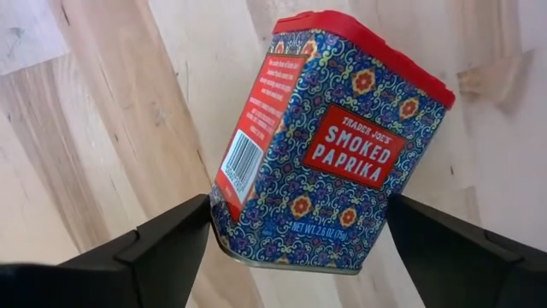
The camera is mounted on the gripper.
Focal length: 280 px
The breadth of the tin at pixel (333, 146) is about 6.5 cm.
